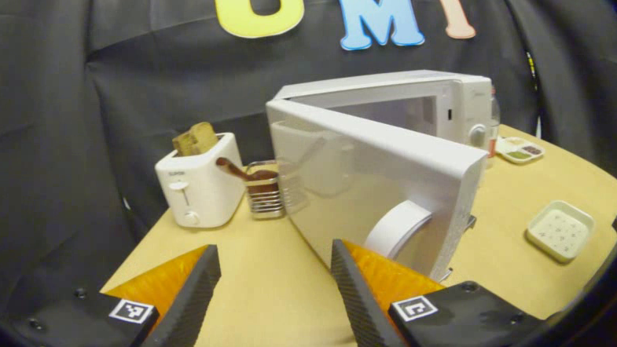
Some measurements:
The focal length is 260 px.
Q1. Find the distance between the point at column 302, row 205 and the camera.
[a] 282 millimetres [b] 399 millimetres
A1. b

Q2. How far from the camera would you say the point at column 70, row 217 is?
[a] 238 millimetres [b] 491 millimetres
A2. b

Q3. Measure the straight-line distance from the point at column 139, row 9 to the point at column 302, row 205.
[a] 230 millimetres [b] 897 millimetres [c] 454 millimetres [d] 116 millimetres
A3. b

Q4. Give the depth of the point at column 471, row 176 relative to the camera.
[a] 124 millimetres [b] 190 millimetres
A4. a

